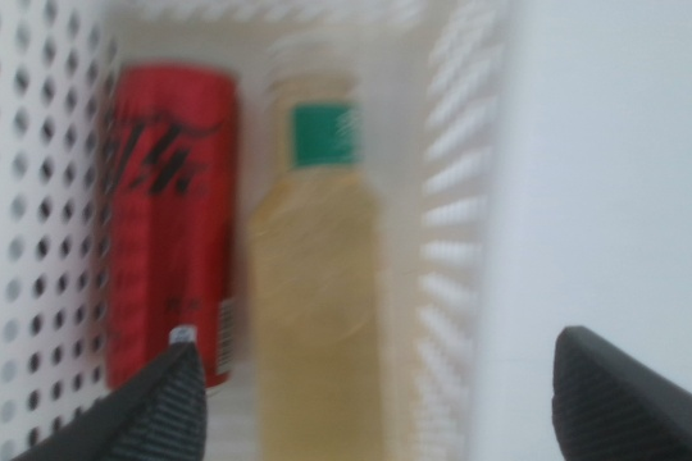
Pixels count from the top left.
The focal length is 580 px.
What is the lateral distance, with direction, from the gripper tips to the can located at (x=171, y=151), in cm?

About 8 centimetres left, I think.

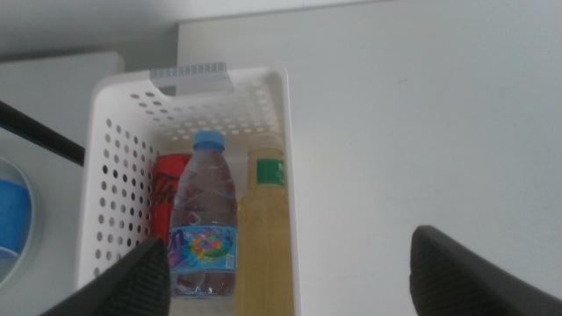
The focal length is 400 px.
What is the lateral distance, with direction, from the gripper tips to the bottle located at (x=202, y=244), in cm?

About 7 centimetres left, I think.

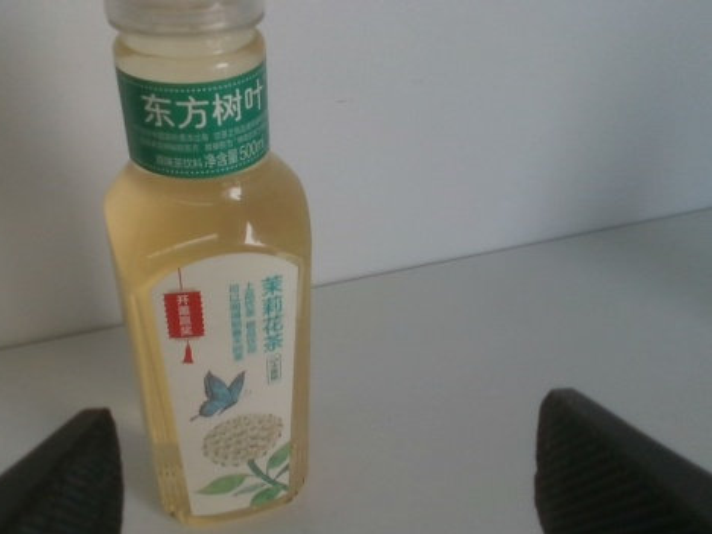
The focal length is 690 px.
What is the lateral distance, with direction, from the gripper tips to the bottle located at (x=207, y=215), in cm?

About 3 centimetres left, I think.

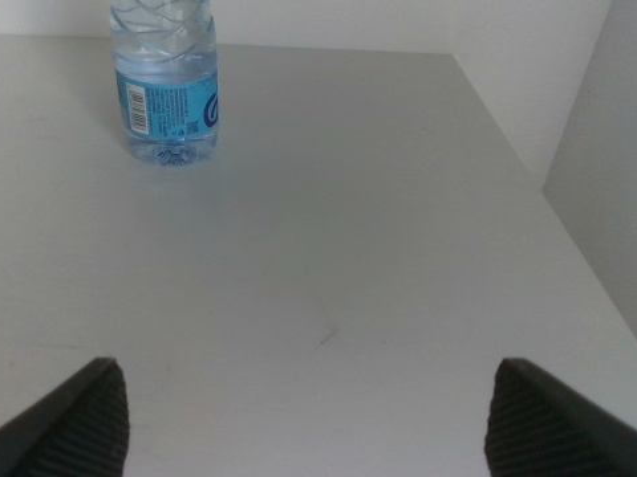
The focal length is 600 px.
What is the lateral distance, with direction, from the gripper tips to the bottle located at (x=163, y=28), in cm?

About 8 centimetres left, I think.

